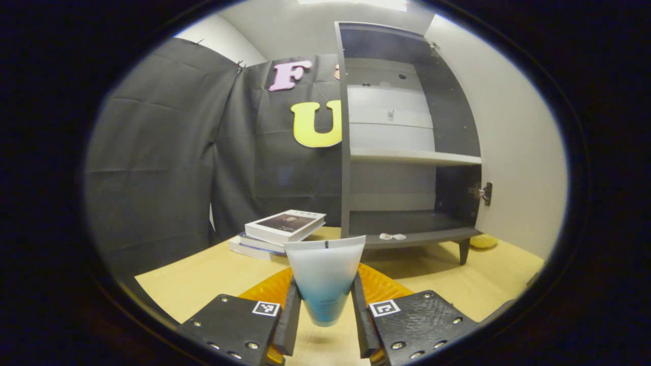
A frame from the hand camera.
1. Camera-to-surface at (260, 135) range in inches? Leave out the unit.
30.5
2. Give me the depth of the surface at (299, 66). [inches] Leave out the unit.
30.8
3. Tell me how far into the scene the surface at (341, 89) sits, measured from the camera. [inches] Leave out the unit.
10.8
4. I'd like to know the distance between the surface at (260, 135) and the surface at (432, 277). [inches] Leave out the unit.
37.9
